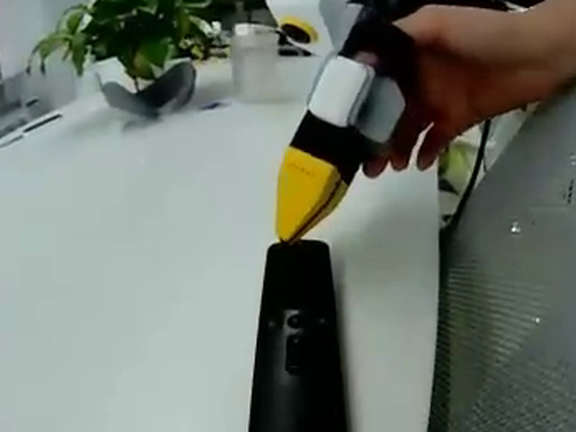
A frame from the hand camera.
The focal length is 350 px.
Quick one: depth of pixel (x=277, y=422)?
4.1 inches
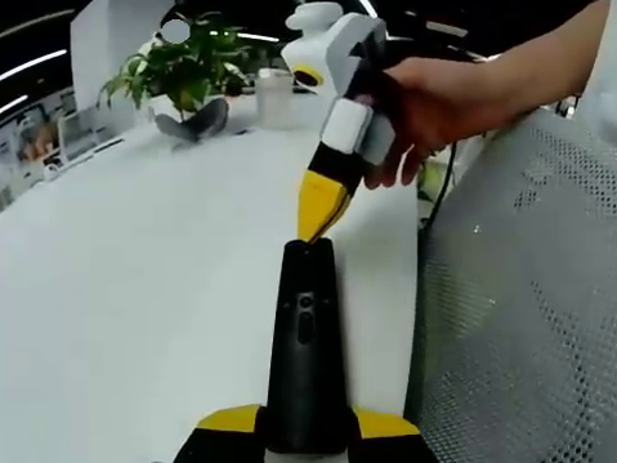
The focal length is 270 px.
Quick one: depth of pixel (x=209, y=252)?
8.8 inches
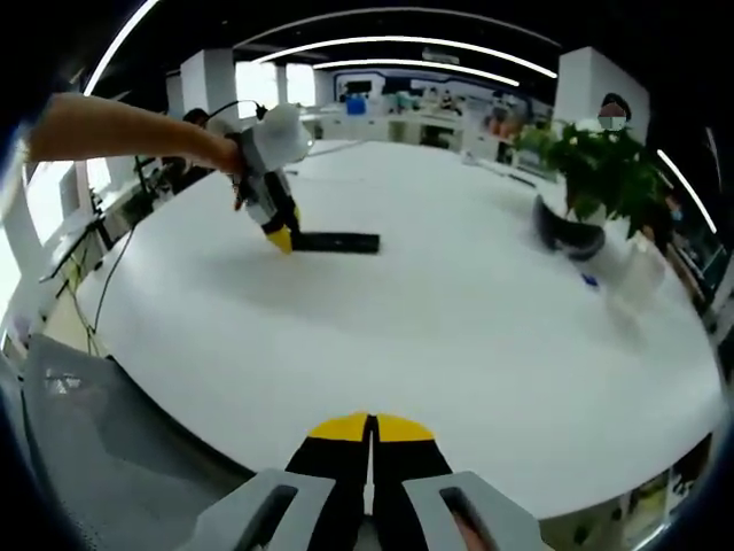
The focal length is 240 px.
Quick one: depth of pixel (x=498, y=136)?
73.8 inches
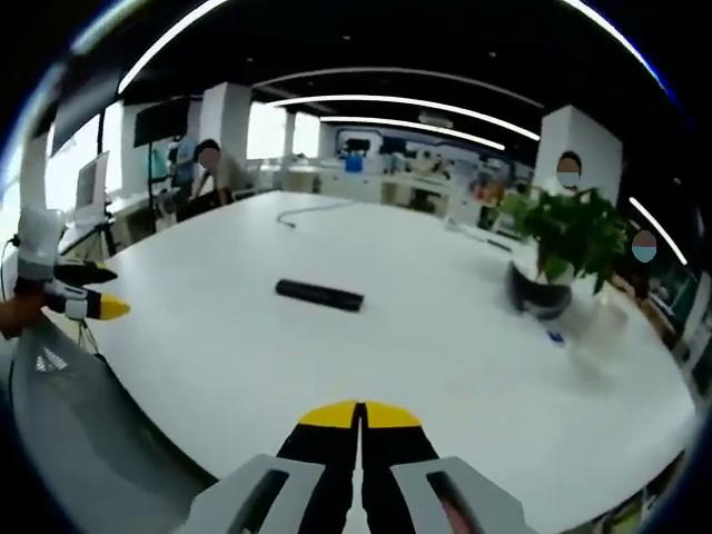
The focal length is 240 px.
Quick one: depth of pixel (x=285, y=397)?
8.9 inches
